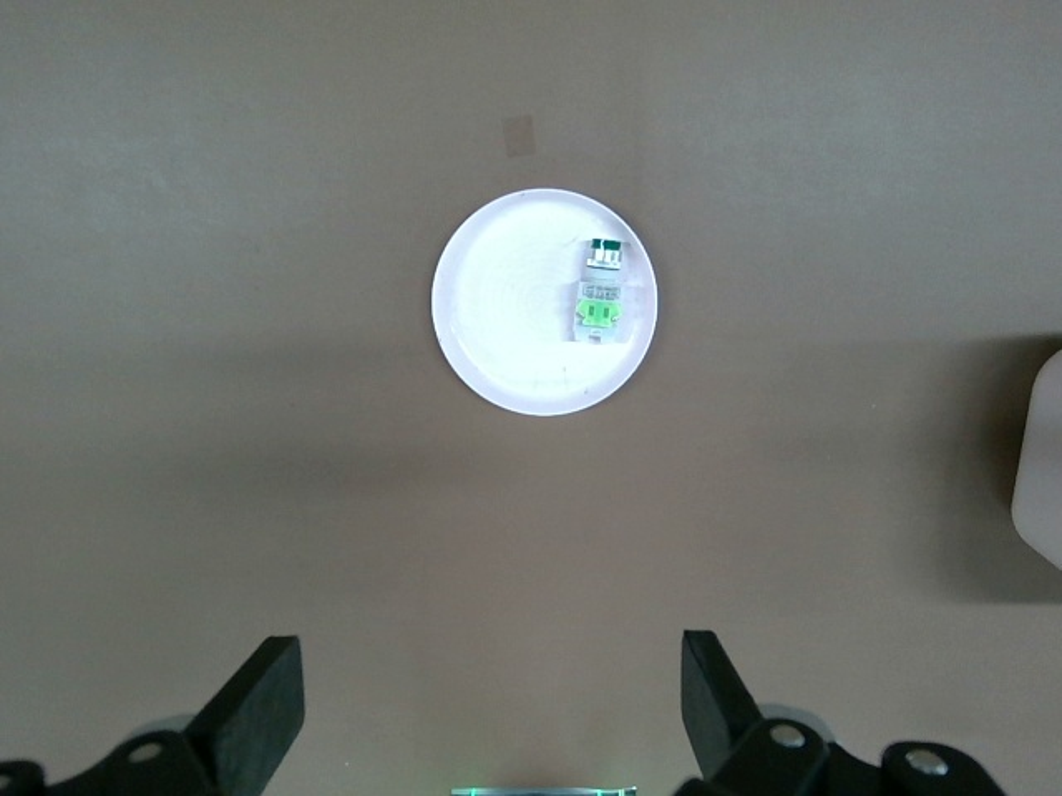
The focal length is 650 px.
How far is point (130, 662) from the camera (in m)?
0.63
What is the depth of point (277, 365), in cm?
55.8
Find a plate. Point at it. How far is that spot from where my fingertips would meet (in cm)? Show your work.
Where the fingertips would meet: pixel (495, 648), depth: about 16.4 cm
Plate: pixel (500, 334), depth: about 54.7 cm
Forward = object depth - fingertip depth = 54.7 - 16.4 = 38.3 cm
Right of the fingertips: about -2.0 cm
Down from the fingertips: about -12.3 cm
Straight-line distance = sqrt(forward^2 + right^2 + down^2) = sqrt(38.3^2 + (-2.0)^2 + (-12.3)^2) = 40.3 cm
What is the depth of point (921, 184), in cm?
51.5
